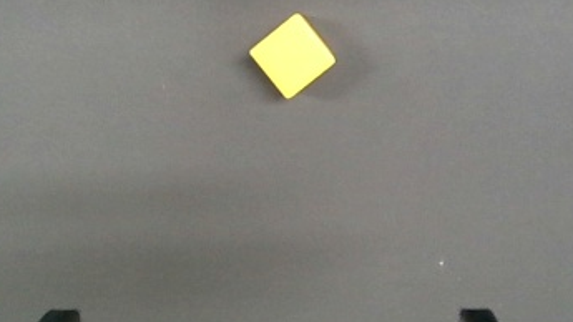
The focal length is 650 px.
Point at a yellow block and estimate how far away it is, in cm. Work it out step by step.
Pixel: (293, 53)
Edges: (268, 75), (317, 36)
Apparent span = √((317 − 268)² + (75 − 36)²) = 63 px
Actual span ≈ 5.0 cm
Depth = focal length × actual span / apparent span = 650 × 5.0 / 63 = 51.6 cm
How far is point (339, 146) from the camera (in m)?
0.57
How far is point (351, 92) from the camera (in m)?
0.57
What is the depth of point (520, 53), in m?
0.56
